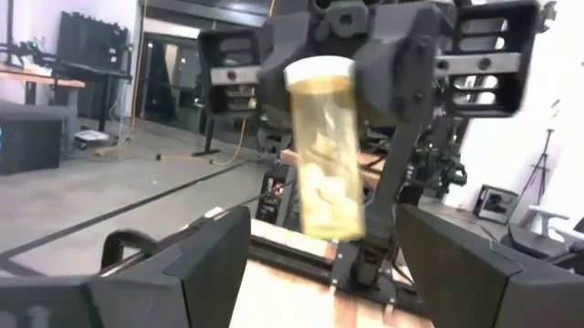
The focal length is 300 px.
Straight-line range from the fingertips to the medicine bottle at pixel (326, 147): 2.7 centimetres.
